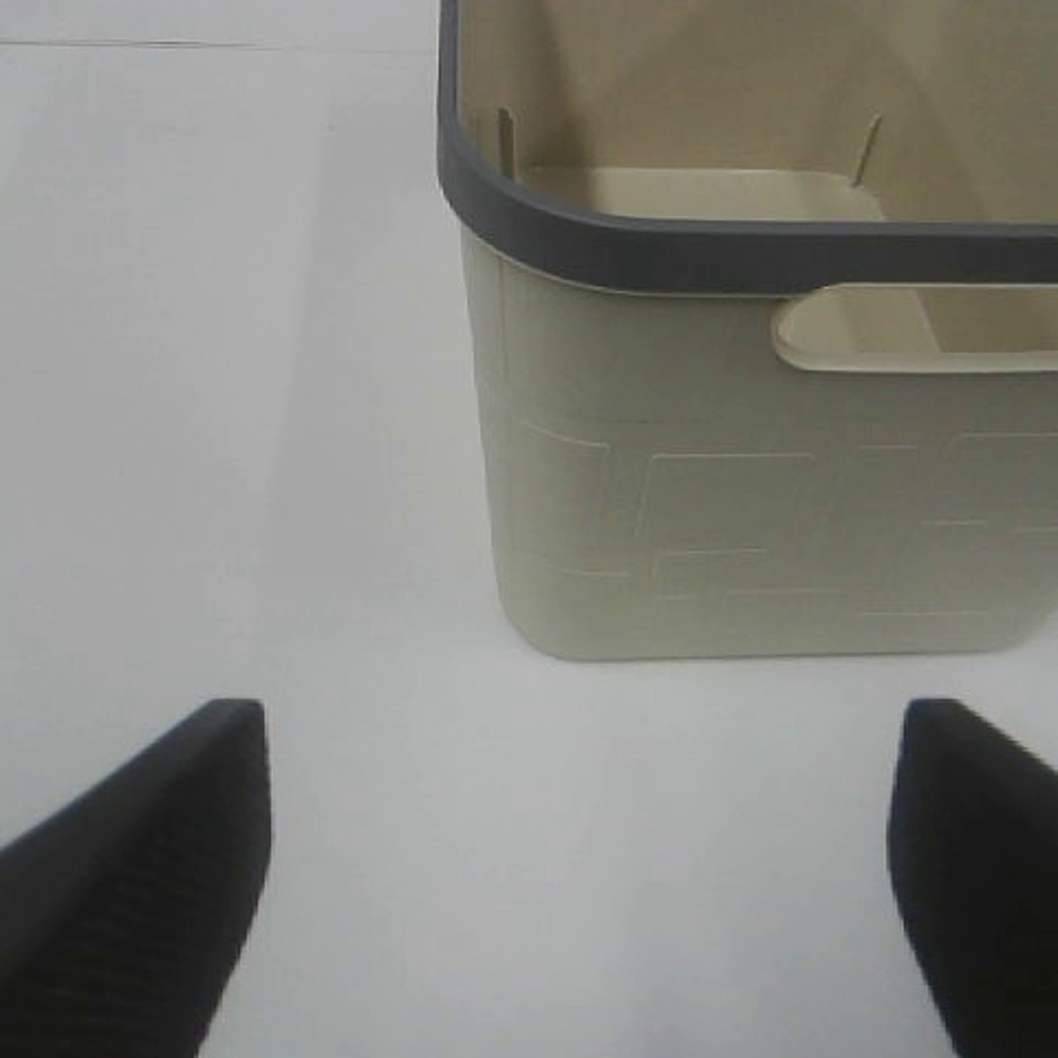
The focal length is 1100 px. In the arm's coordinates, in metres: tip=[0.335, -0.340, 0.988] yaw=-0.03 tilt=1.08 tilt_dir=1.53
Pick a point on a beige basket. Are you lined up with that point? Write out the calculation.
Beige basket: at (823, 508)
Where the gripper would land if lowered vertically: below the picture
Offset right in the picture ≈ 0.077 m
Offset up in the picture ≈ 0.146 m
Picture right, in the arm's axes = (cos(yaw), sin(yaw)) = (cos(-0.03), sin(-0.03)) = (1.000, -0.030)
Picture up, in the arm's axes = (-sin(yaw), cos(yaw)) = (0.030, 1.000)
Move = offset right · picture right + offset up · picture up = 0.077 · (1.000, -0.030) + 0.146 · (0.030, 1.000) = (0.081, 0.144) m
Goal = tip + move = (0.335, -0.340) + (0.081, 0.144) = (0.416, -0.196) m
Length of the move = √(0.081² + 0.144²) = 0.165 m
Lined up (within 0.02 m)? 0.165 ≥ 0.02, so no
